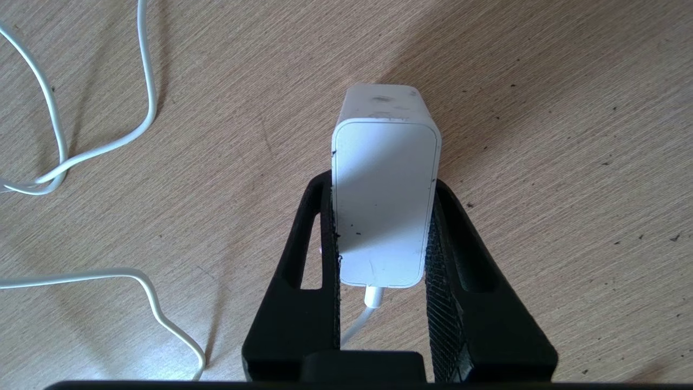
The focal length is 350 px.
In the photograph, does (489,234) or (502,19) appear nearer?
(502,19)

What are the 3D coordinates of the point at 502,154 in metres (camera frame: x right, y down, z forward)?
(0.064, -0.019, 0.143)

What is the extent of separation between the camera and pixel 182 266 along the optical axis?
17.3cm

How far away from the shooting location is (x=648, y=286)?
150 mm

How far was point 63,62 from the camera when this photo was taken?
0.156m

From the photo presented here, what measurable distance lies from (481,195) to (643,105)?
0.222 feet

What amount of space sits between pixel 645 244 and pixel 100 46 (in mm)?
249

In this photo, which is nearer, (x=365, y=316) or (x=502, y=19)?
(x=502, y=19)

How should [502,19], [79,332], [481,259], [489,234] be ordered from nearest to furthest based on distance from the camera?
[481,259] → [502,19] → [489,234] → [79,332]

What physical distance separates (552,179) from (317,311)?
117 mm

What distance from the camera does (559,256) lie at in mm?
154

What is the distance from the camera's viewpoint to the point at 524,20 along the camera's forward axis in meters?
0.130

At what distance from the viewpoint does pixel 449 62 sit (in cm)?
13.6

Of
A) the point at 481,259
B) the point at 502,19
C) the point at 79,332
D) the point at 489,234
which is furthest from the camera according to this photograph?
the point at 79,332

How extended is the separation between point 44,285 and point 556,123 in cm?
26.1

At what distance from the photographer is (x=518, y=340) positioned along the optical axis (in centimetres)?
7.2

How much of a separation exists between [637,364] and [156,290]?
0.754 ft

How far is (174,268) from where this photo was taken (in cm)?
17.4

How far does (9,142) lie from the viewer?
16.9 cm

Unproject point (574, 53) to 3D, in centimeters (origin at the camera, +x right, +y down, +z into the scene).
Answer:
(8.6, -5.6, 13.1)

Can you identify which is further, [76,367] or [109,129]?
[76,367]

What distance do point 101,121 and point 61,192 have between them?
0.143ft

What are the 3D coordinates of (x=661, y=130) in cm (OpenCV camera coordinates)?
(12.1, -2.7, 13.4)
